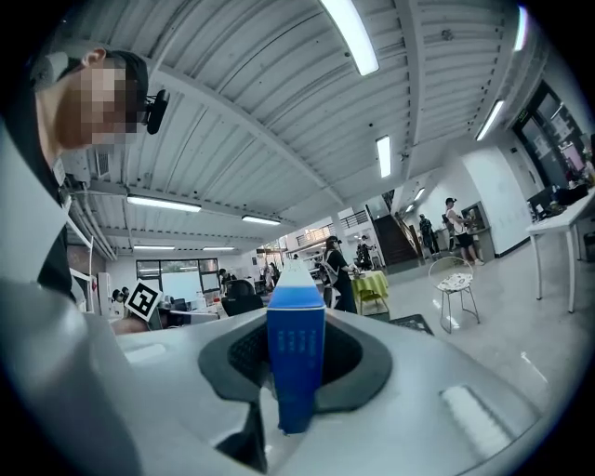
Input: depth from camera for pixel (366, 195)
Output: ~3.84 m
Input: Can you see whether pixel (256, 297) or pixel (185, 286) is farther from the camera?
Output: Pixel (185, 286)
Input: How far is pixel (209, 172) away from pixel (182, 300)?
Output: ~4.83 m
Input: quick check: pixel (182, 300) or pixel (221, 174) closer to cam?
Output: Pixel (221, 174)
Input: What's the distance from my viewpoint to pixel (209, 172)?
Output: ~1.91 m
